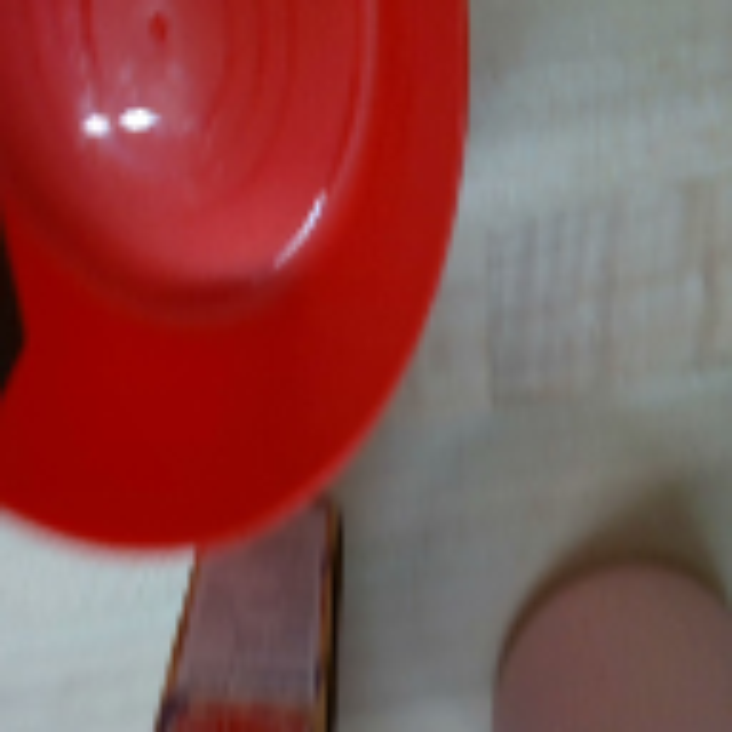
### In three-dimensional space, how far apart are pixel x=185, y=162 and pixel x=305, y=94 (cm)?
2.6 cm

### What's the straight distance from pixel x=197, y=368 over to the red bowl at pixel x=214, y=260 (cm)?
1.8 cm

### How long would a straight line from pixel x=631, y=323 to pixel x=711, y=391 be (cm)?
2.5 cm

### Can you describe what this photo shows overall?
A glossy, bright red object with a rounded hollow fills the upper left, above a pale surface with a faint wood-like grain. Below it is a flat strip with dark edges, and a rounded pinkish-brown shape pokes in at the bottom right. The picture is rather blurry.

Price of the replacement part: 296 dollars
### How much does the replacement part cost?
296 dollars

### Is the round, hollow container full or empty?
Empty

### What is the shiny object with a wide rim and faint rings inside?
It looks like a red plastic bowl.

